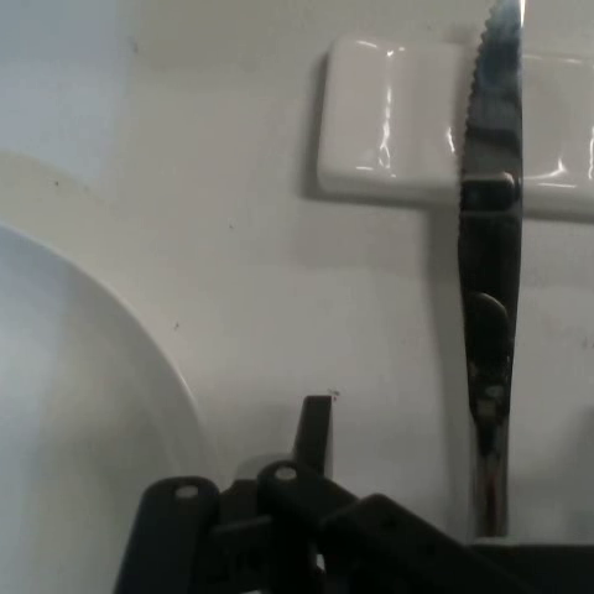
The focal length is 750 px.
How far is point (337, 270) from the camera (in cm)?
22.2
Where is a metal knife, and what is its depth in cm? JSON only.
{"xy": [489, 234], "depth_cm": 20.9}
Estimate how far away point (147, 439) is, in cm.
20.9
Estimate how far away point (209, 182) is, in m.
0.222
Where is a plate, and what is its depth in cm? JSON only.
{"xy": [77, 411], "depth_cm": 21.3}
